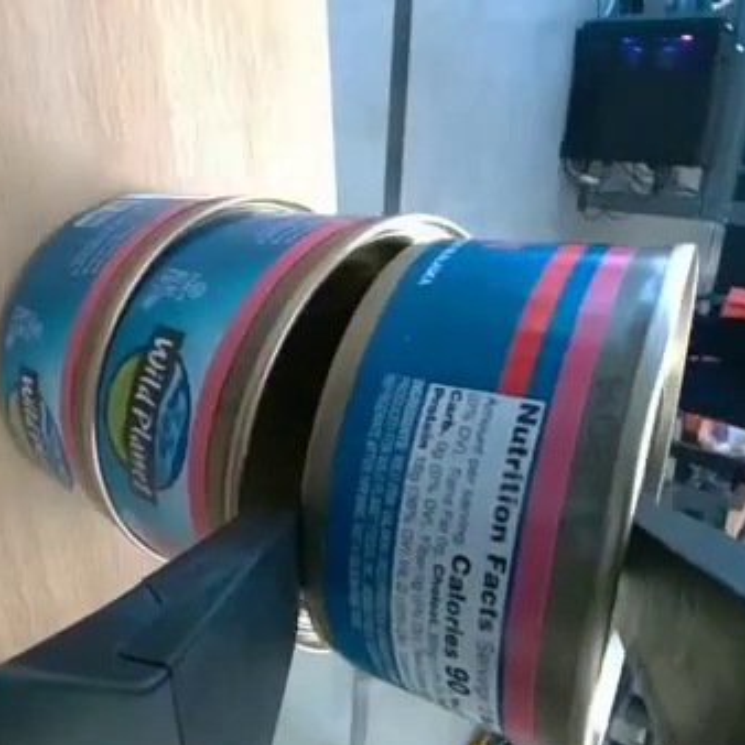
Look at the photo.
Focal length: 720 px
Prompt: Give me the fingertip distance to the top can @ (503, 486). [centimetres] A rough figure will do. Digits only.
Response: 2

